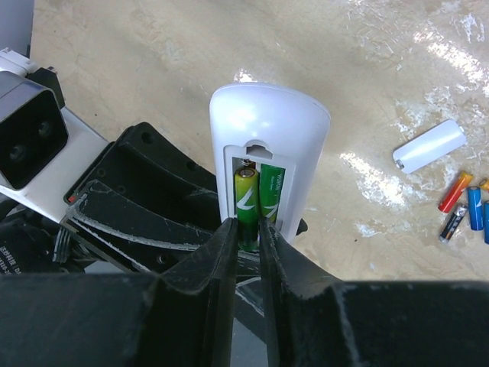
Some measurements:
Any idea how wide the green battery @ (247,175) is? Answer in cm. No need to be exact.
1
Give the depth of the green battery @ (247,175) relative to the camera. Answer in cm. No need to be exact.
13
